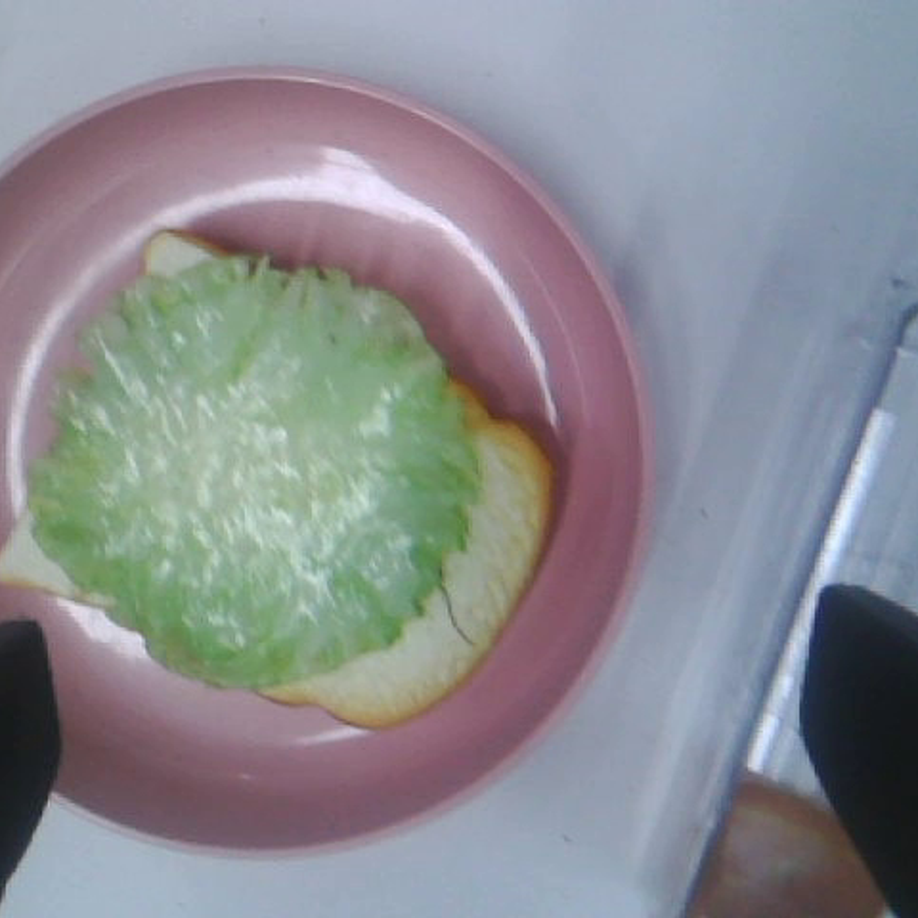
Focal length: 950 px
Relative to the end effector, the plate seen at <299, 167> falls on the left.
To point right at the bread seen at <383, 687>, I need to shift 0.005 m to the left and 0.085 m down.
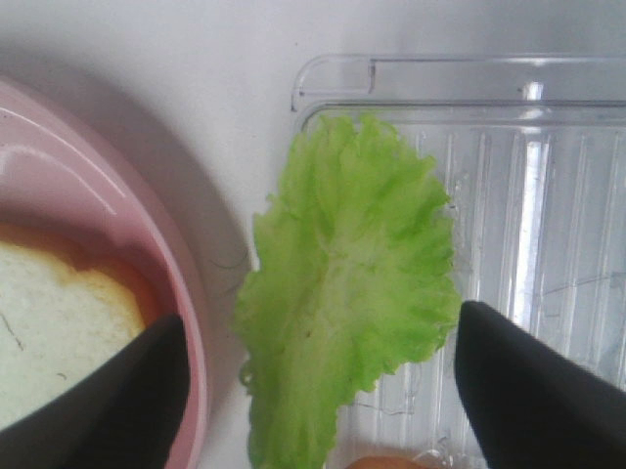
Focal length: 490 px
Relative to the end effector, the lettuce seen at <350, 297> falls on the right.
